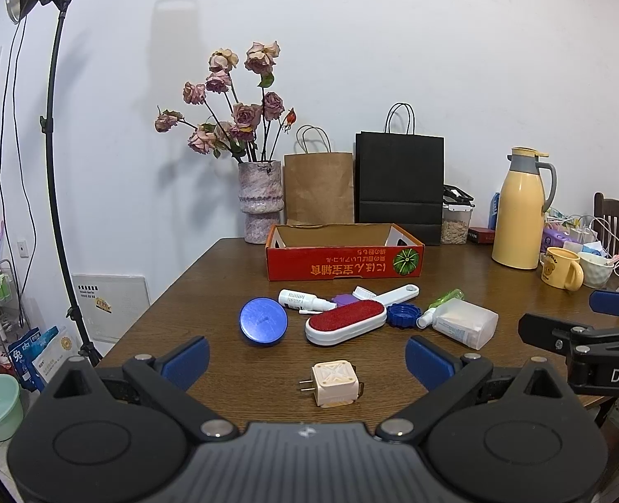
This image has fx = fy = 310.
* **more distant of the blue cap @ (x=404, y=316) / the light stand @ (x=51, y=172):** light stand
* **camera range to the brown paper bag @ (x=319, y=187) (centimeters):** 88.9
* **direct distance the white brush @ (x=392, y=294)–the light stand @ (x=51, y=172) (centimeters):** 91.6
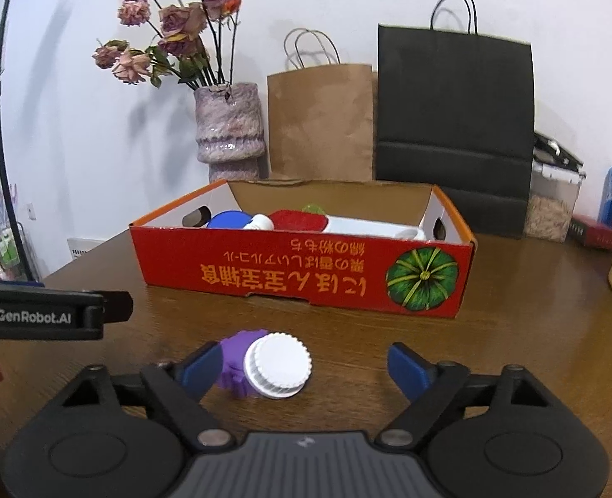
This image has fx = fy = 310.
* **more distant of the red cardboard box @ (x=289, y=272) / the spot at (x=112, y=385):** red cardboard box @ (x=289, y=272)
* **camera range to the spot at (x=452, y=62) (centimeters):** 36.7
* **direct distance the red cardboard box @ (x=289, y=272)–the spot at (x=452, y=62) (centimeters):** 39.7
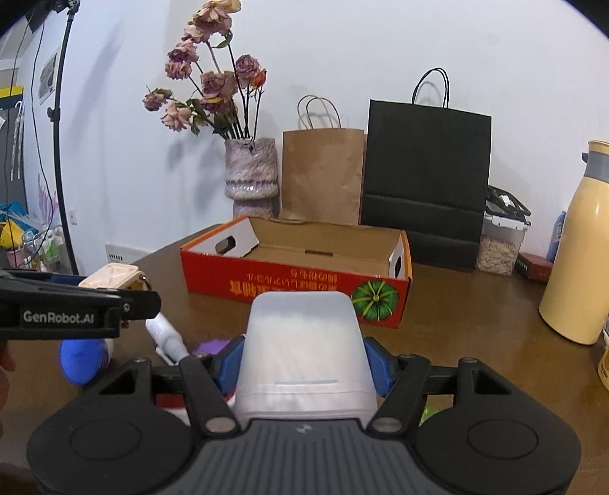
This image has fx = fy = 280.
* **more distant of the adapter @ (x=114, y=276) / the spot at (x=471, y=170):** spot at (x=471, y=170)
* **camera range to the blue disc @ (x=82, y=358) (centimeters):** 21.6
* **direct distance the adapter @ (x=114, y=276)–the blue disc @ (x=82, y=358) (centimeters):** 14.6
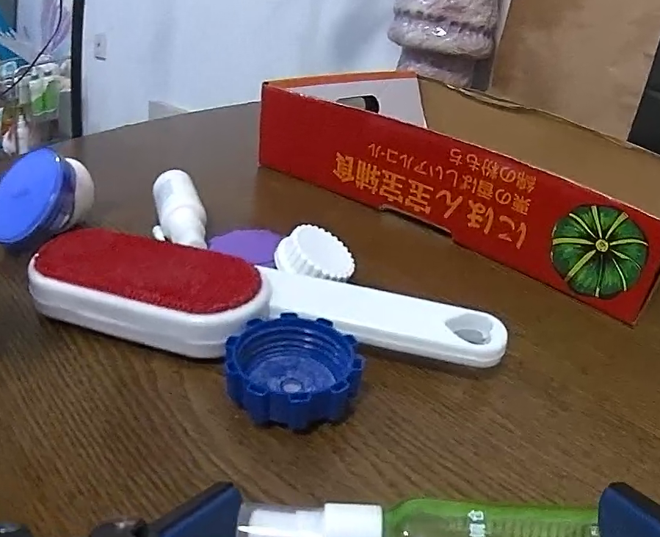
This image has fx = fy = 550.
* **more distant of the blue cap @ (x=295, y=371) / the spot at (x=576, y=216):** spot at (x=576, y=216)
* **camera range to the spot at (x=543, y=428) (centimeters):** 20.9
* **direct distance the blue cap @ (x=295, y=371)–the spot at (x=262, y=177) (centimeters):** 25.1
